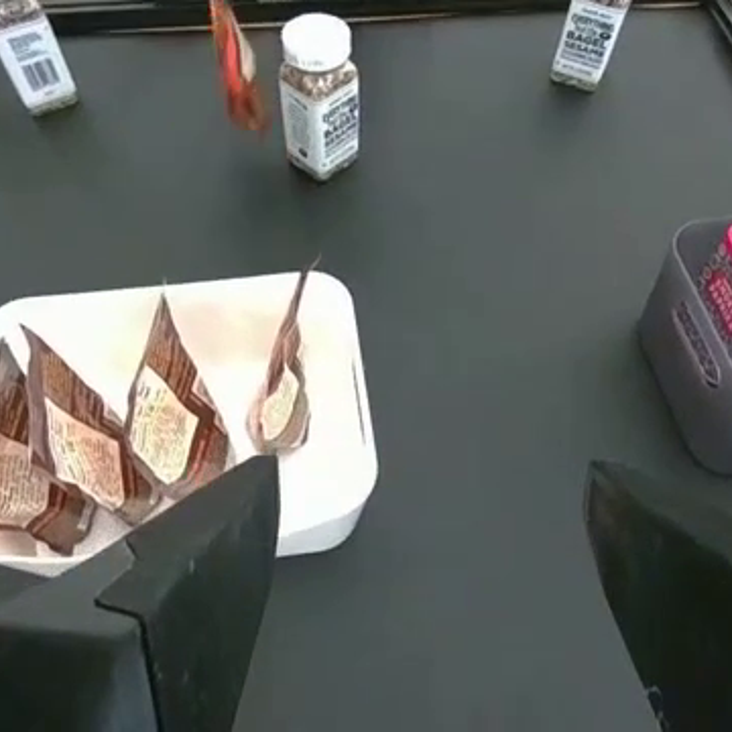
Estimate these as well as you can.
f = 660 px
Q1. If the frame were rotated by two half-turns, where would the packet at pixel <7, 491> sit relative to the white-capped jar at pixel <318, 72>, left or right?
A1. left

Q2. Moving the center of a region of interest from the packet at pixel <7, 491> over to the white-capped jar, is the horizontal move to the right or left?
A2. right

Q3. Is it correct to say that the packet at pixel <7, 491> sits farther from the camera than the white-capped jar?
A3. no

